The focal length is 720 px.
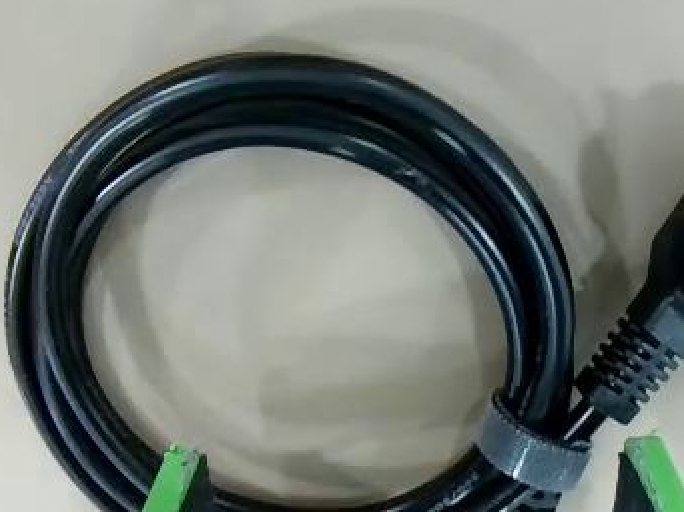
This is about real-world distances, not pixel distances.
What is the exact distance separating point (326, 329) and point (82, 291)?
56 mm

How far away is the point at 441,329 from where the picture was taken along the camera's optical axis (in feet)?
0.51

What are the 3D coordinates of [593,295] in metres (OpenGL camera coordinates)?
(0.054, -0.009, -0.150)

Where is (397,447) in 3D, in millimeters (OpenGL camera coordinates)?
(13, -45, -165)

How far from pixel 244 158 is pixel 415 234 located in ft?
0.13

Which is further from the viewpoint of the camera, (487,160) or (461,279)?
(461,279)

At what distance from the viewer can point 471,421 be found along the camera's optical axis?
0.16 meters

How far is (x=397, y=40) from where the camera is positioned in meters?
0.14

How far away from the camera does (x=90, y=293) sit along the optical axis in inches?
6.32

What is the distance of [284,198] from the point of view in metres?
0.15

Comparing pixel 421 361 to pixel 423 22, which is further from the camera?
pixel 421 361

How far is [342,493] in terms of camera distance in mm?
170

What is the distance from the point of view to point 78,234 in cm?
14.7

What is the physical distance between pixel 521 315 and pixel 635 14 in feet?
0.21

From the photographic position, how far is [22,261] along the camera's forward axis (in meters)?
0.15

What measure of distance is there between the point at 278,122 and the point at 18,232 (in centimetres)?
6.3

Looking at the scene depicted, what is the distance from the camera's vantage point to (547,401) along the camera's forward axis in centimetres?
13.9

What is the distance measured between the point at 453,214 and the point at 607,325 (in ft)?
0.15

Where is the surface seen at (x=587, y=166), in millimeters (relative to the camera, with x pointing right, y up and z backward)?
(50, 19, -142)

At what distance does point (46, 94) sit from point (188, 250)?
0.05m
